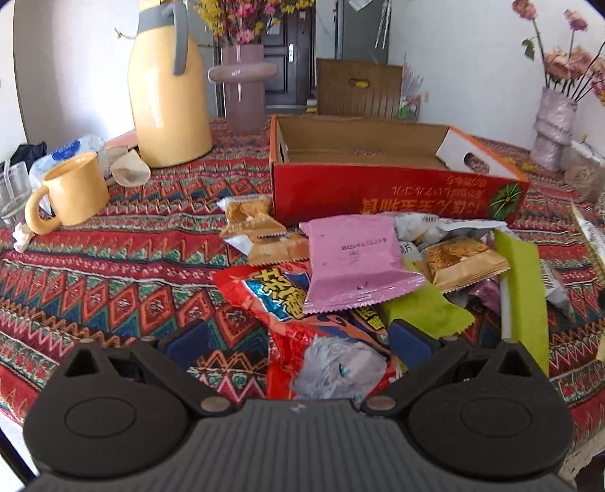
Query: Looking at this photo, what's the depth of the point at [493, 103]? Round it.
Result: ~0.95 meters
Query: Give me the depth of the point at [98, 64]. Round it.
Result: ~1.83 meters
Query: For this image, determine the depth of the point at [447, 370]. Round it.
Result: ~0.07 meters
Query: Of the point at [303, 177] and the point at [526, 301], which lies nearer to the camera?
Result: the point at [526, 301]
